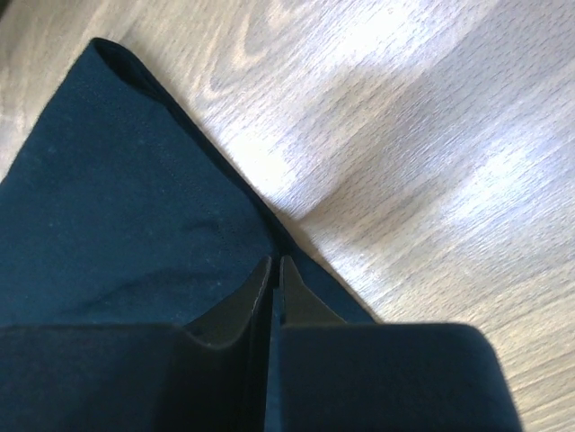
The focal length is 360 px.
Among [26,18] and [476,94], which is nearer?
[476,94]

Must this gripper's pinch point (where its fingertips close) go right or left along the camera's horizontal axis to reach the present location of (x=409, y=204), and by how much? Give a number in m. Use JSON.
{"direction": "right", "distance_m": 0.058}

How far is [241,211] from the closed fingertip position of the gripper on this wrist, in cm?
3.6

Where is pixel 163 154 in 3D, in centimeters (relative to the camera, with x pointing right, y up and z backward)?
(-6.0, 3.1, -16.9)

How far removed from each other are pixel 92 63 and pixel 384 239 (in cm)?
15.6

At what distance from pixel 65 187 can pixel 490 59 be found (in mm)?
205

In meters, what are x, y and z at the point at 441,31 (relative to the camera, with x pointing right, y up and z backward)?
(0.057, 0.069, -0.131)

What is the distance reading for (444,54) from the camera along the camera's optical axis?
13.3 cm

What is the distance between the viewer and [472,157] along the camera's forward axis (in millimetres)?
143

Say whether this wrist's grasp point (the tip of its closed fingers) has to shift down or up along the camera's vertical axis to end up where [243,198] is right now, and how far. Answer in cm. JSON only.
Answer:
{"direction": "up", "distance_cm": 2.9}

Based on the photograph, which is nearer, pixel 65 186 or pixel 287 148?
pixel 287 148

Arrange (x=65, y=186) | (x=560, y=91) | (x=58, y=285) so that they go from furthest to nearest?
(x=58, y=285) > (x=65, y=186) > (x=560, y=91)

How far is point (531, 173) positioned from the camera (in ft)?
0.459

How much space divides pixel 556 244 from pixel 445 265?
0.045m

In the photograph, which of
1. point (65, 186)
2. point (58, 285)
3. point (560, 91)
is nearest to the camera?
point (560, 91)

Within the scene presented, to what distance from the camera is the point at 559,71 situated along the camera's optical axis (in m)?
0.127

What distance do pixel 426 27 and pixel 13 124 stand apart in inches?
8.10

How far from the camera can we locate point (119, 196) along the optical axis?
181mm

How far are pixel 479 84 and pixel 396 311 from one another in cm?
10.6

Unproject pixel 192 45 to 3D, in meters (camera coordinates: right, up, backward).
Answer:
(-0.042, 0.075, -0.152)

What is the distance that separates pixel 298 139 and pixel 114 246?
116 mm

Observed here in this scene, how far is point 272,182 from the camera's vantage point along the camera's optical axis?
165mm

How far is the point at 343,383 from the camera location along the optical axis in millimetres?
31

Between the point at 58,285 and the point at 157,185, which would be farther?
the point at 58,285

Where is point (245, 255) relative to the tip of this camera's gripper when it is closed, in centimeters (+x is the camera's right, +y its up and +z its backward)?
(-1.7, 0.1, -2.8)

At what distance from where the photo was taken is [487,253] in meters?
0.154

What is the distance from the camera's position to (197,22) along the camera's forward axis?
149 mm
